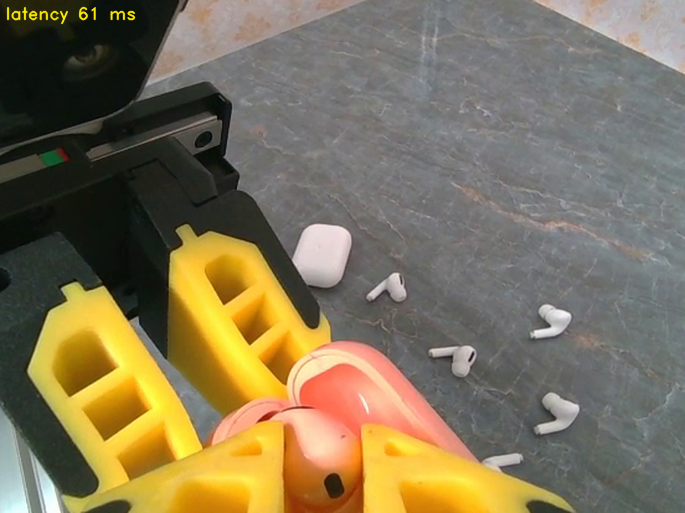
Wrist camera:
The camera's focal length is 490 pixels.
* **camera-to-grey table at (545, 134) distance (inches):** 19.8
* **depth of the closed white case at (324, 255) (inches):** 15.8
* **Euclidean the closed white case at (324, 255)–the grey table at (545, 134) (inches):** 10.8
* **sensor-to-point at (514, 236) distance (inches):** 16.7
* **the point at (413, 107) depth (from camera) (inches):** 21.4
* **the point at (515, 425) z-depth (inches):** 12.9
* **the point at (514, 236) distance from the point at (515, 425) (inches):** 6.6
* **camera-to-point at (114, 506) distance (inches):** 2.4
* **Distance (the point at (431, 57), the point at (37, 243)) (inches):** 23.1
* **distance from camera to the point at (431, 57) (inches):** 23.7
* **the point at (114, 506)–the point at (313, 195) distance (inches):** 16.5
